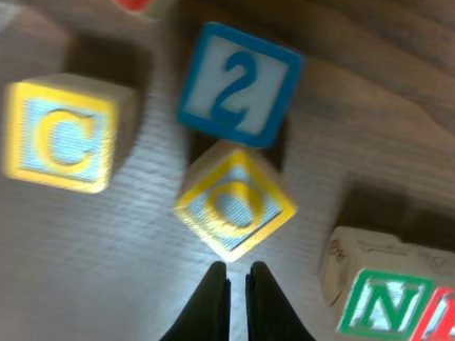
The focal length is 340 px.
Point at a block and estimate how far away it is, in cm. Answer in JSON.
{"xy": [245, 71], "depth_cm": 9.7}
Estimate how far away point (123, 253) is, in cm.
14.8
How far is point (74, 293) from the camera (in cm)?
15.3
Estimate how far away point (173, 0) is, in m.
0.115
